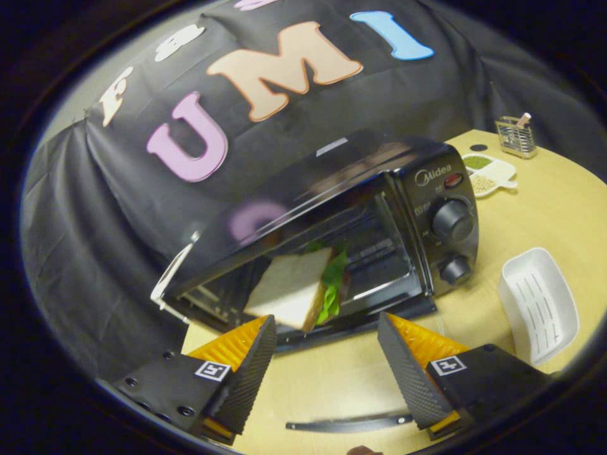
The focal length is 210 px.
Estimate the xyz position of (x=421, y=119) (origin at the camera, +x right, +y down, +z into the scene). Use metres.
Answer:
(0.342, -0.386, 0.473)

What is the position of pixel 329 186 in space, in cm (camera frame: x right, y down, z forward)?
(1.8, -3.4, 14.7)

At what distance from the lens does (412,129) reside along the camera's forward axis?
50.0 cm

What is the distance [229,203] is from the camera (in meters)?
0.72

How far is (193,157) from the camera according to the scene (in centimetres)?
61.0

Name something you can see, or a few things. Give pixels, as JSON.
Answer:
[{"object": "black toaster oven", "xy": [361, 234]}, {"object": "thin black strip", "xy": [349, 423]}, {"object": "wooden table", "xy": [557, 215]}, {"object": "silver handle", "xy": [165, 282]}, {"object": "white ribbed tray", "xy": [539, 306]}, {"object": "wire holder", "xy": [516, 136]}]

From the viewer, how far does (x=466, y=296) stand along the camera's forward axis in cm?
17.5

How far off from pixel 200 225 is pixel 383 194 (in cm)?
80.6

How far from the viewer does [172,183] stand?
0.67 metres

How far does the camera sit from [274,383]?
0.22 metres

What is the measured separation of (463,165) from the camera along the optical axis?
109 mm

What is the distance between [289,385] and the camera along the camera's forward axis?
0.21 metres

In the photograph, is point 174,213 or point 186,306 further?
point 174,213

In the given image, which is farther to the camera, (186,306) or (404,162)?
(186,306)

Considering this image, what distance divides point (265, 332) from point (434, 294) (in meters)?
0.18

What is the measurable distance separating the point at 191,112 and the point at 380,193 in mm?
695

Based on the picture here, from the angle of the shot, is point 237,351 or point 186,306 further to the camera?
point 186,306

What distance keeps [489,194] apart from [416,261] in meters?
0.27
